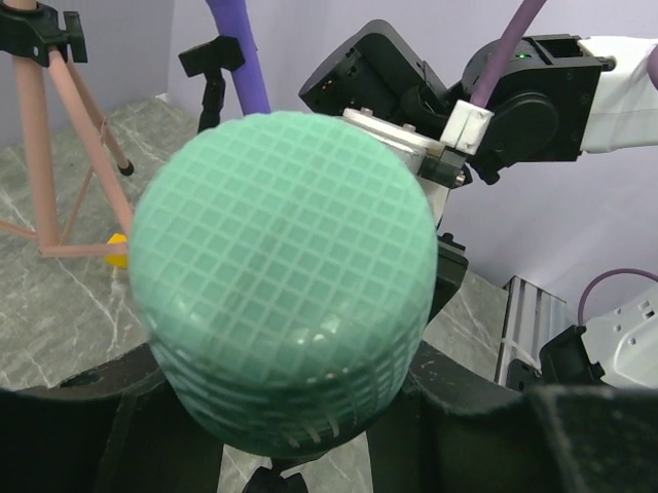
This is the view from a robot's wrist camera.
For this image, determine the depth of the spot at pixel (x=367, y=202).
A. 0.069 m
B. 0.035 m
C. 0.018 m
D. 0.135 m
A
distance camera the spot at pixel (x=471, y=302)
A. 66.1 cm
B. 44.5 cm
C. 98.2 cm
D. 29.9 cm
A
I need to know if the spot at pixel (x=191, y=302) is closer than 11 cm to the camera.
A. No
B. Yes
B
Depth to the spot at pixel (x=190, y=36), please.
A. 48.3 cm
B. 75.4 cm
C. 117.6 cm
B
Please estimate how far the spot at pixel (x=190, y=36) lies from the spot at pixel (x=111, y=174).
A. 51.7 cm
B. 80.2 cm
A
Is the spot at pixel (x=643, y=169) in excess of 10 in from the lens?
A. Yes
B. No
A
